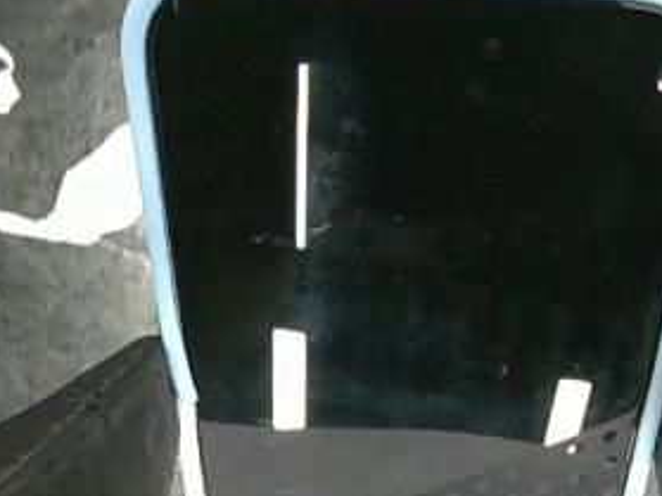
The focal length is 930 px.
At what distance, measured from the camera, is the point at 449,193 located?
0.389ft

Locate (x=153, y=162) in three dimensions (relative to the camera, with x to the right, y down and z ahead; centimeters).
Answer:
(-2.3, -1.1, 12.3)

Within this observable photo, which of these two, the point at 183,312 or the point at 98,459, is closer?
the point at 98,459

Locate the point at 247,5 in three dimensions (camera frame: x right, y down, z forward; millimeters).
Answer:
(-9, -28, 110)

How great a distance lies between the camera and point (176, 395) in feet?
0.47

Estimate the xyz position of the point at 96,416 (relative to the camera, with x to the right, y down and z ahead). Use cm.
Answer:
(-2.7, 2.0, 11.2)

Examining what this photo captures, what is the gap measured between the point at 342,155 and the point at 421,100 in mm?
12

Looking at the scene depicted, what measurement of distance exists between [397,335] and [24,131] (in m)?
0.06

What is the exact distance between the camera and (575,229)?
0.12m

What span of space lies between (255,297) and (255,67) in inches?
1.32

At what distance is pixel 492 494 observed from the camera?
0.14 metres

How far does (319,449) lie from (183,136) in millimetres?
54

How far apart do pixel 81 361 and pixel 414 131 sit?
0.08 m

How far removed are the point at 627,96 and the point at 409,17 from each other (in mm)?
28

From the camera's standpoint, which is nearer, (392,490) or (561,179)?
(561,179)

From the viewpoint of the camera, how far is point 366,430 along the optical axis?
0.464ft

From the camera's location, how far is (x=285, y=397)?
5.50 inches

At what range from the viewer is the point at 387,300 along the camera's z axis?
12.8 centimetres

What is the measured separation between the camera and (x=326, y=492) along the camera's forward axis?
0.15 meters

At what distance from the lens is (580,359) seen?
0.425 ft

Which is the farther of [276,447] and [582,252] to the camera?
[276,447]
